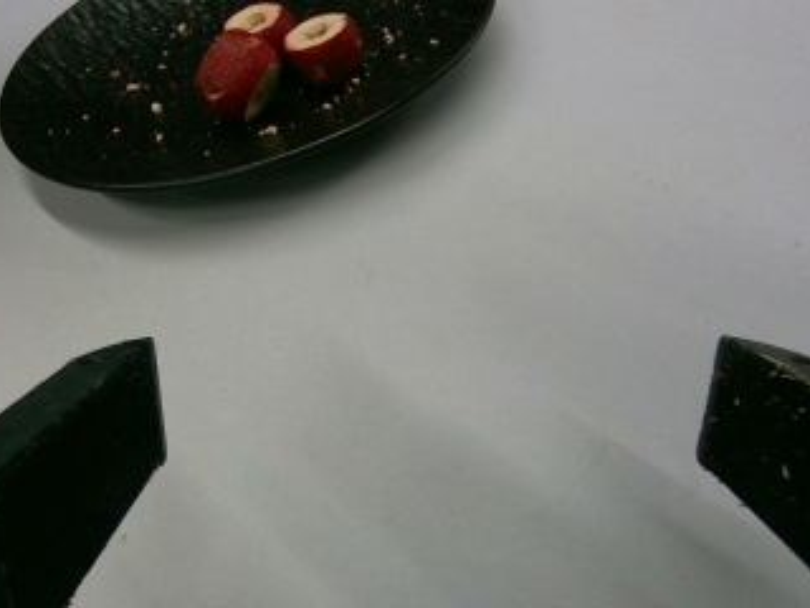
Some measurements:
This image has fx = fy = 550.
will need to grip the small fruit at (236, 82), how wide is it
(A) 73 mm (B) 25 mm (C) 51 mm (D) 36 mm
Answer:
B
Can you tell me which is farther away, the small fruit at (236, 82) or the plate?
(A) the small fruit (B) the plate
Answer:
B
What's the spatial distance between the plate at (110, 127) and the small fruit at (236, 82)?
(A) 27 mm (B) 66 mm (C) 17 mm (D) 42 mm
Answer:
B
